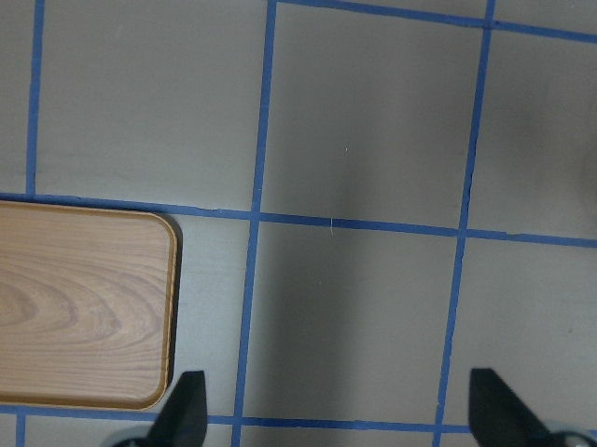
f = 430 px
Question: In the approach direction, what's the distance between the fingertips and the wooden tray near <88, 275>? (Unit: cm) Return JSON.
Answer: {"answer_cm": 31}

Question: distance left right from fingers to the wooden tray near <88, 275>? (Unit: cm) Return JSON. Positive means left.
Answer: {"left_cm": 25}

